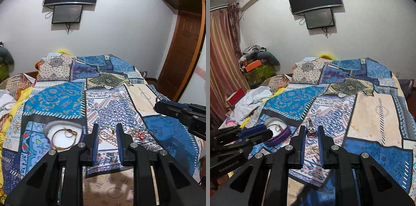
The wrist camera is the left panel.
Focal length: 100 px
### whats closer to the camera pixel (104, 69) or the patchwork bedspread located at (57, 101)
The patchwork bedspread located at (57, 101).

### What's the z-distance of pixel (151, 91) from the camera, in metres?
Around 0.444 metres.

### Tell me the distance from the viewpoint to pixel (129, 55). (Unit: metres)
Around 1.568 metres.

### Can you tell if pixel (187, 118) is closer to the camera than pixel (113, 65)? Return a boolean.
True

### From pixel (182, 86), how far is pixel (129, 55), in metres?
Around 1.055 metres.

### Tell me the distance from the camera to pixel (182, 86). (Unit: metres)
Around 0.947 metres.

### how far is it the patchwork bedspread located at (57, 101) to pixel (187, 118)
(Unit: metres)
Around 0.347 metres.

